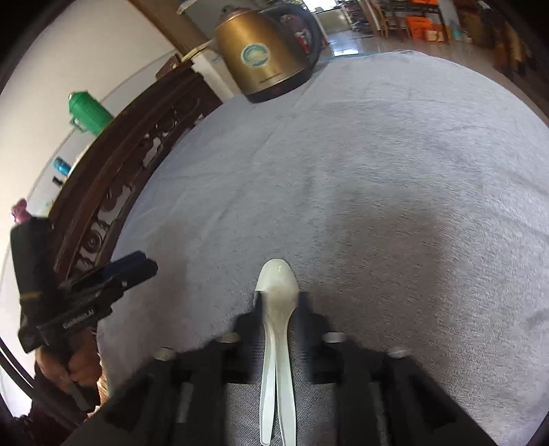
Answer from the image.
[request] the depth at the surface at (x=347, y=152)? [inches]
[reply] 8 inches.
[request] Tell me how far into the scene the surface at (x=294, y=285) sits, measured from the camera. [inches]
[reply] 6 inches.
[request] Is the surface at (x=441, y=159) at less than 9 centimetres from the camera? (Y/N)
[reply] N.
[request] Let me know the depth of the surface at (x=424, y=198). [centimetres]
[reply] 13 centimetres.
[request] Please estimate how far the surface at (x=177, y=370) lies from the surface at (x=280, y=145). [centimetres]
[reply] 25 centimetres.
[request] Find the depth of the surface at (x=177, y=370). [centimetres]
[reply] 6 centimetres.
